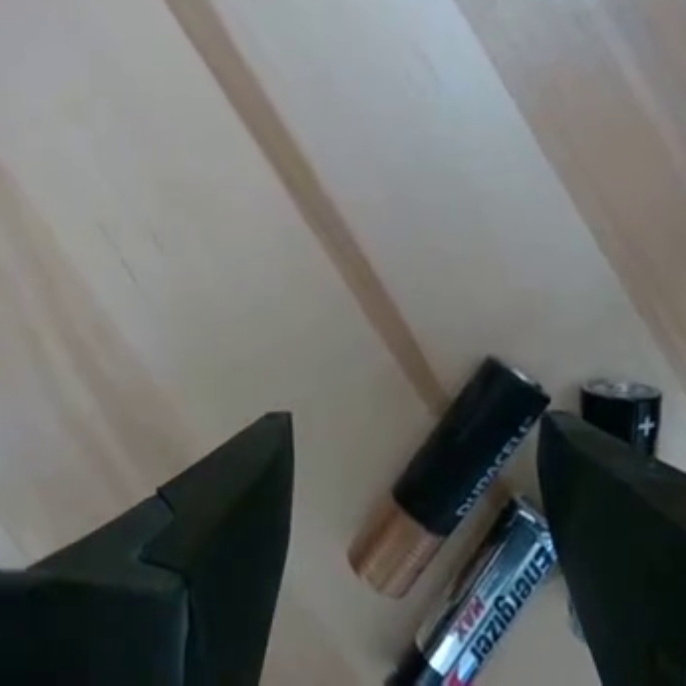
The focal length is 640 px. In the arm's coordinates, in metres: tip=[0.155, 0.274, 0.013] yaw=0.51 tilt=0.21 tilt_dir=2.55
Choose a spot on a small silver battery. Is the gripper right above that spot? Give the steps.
Small silver battery: pixel (506, 573)
Where the gripper would land: (416, 411)
Gap right in the picture ≈ 0.017 m
Gap up in the picture ≈ -0.030 m
Picture right, in the arm's axes = (cos(yaw), sin(yaw)) = (cos(0.51), sin(0.51)) = (0.873, 0.488)
Picture up, in the arm's axes = (-sin(yaw), cos(yaw)) = (-0.488, 0.873)
Move = gap right × picture right + gap up × picture up = 0.017 × (0.873, 0.488) + (-0.030) × (-0.488, 0.873) = (0.029, -0.018) m
Goal = tip + move = (0.155, 0.274) + (0.029, -0.018) = (0.184, 0.256) m
Length of the move = √(0.029² + (-0.018)²) = 0.034 m
Lined up (within 0.02 m)? 0.034 ≥ 0.02, so no
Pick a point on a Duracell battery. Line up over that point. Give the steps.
Duracell battery: pixel (500, 404)
Where the gripper would land: (416, 411)
Gap right in the picture ≈ 0.015 m
Gap up in the picture ≈ 0.004 m
Picture right, in the arm's axes = (cos(yaw), sin(yaw)) = (cos(0.51), sin(0.51)) = (0.873, 0.488)
Picture up, in the arm's axes = (-sin(yaw), cos(yaw)) = (-0.488, 0.873)
Move = gap right × picture right + gap up × picture up = 0.015 × (0.873, 0.488) + 0.004 × (-0.488, 0.873) = (0.011, 0.011) m
Goal = tip + move = (0.155, 0.274) + (0.011, 0.011) = (0.166, 0.285) m
Length of the move = √(0.011² + 0.011²) = 0.016 m
Already lined up (within 0.02 m)? 0.016 < 0.02, so yes
